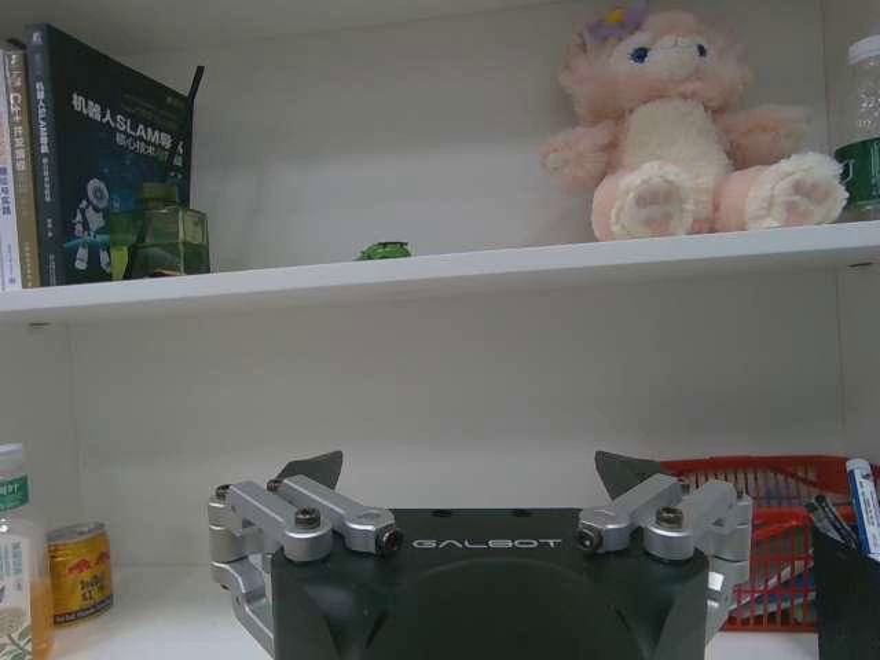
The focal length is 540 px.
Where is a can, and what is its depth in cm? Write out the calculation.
Pixel: (79, 569)
Opposite edges: (76, 524), (83, 617)
Span in the image = sqrt((83 - 76)^2 + (617 - 524)^2) = 93 px
Actual span: about 9.7 cm
Depth = focal length * actual span / span in the image = 540 * 9.7 / 93 = 56.3 cm
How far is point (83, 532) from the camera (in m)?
0.588
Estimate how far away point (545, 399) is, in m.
0.650
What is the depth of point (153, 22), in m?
0.629
